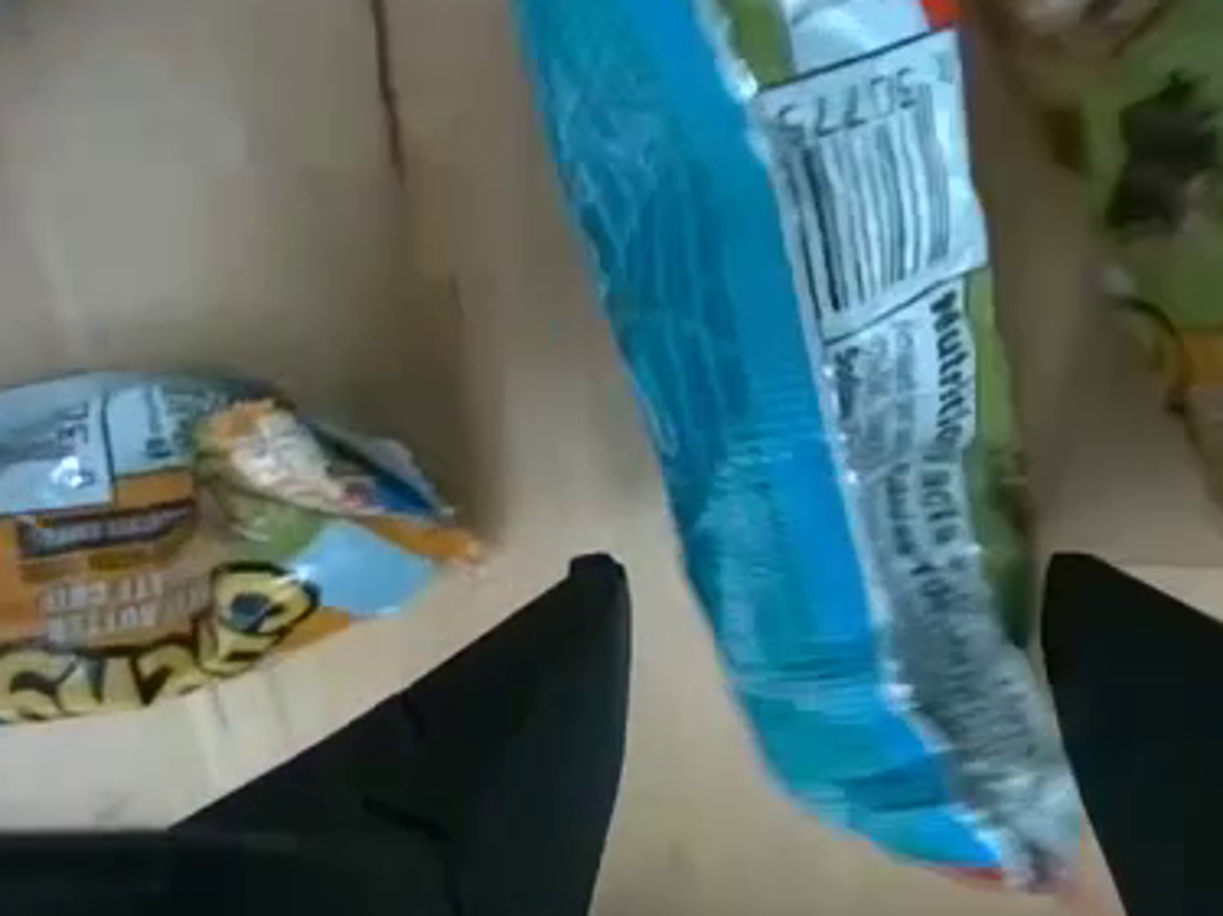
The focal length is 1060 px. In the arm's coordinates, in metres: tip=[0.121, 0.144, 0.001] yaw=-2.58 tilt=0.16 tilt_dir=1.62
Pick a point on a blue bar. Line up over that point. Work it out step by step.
Blue bar: at (800, 340)
Where the gripper would land: (869, 619)
Offset right in the picture ≈ -0.007 m
Offset up in the picture ≈ 0.038 m
Picture right, in the arm's axes = (cos(yaw), sin(yaw)) = (cos(-2.58), sin(-2.58)) = (-0.846, -0.533)
Picture up, in the arm's axes = (-sin(yaw), cos(yaw)) = (0.533, -0.846)
Move = offset right × picture right + offset up × picture up = -0.007 × (-0.846, -0.533) + 0.038 × (0.533, -0.846) = (0.026, -0.028) m
Goal = tip + move = (0.121, 0.144) + (0.026, -0.028) = (0.147, 0.116) m
Length of the move = √(0.026² + (-0.028)²) = 0.038 m
Already lined up (within 0.02 m)? 0.038 ≥ 0.02, so no
